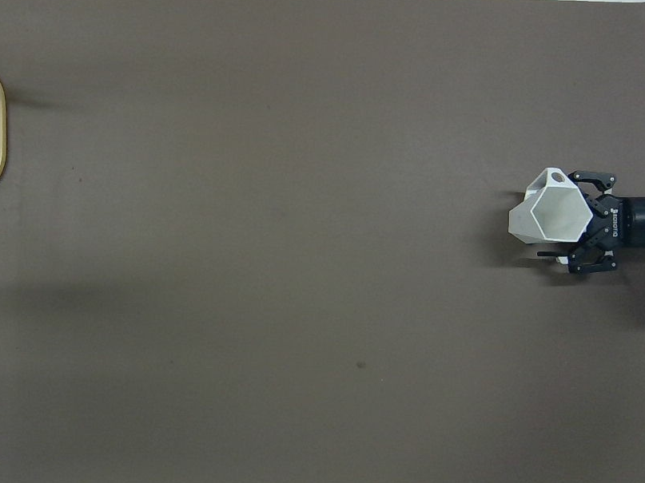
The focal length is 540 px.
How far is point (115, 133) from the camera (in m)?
0.873
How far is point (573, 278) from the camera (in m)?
0.845
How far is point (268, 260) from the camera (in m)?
0.850
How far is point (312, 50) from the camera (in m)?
0.880
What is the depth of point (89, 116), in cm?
87.5
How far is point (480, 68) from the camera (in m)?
0.880
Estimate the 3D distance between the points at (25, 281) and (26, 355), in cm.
11.4
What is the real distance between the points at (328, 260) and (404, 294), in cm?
12.8
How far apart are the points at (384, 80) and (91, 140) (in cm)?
47.8
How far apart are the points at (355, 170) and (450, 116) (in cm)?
17.7
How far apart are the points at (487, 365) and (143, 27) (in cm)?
76.4
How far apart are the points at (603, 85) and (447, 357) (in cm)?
50.6
